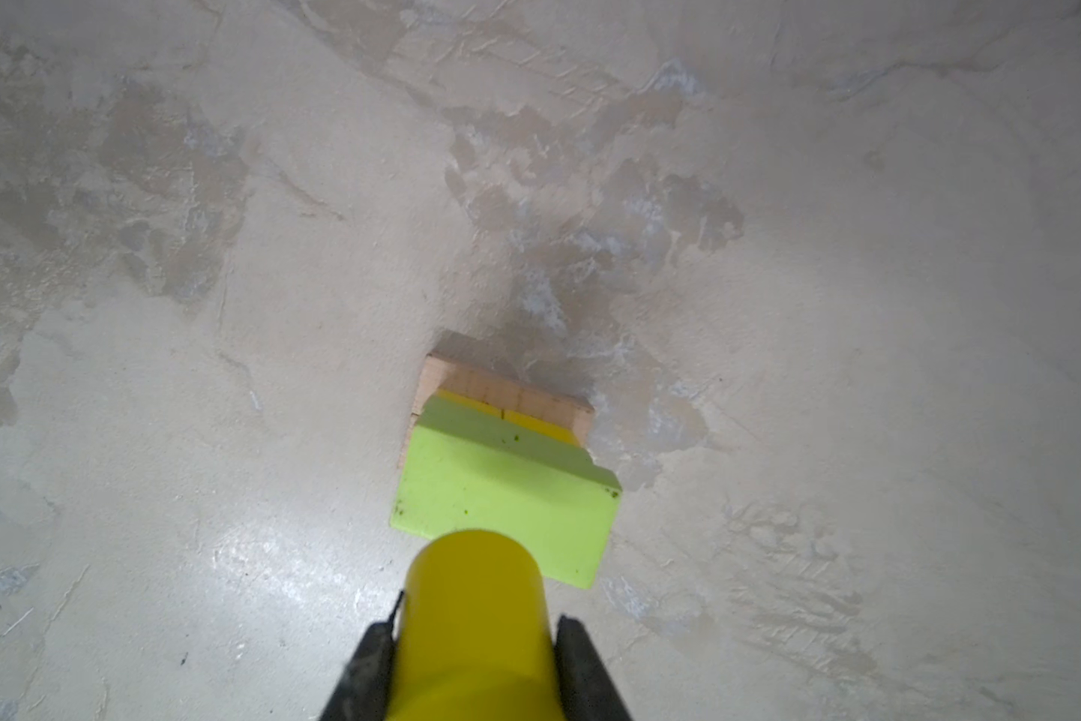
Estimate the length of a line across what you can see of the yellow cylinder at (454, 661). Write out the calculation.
True size ≈ 2.6 cm
Edge pixels: (396, 652), (556, 677)
Size in the image = √((556 − 396)² + (677 − 652)²) = 162 px
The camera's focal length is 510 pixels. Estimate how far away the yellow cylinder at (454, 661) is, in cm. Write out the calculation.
Distance from the camera = focal length × true size / size in the image = 510 × 2.6 / 162 = 8.2 cm
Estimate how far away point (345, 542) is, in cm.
24.3
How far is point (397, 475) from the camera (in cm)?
23.7
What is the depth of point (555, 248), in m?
0.22
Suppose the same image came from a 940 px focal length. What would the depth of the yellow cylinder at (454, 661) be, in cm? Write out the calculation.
Distance from the camera = focal length × true size / size in the image = 940 × 2.6 / 162 = 15.1 cm
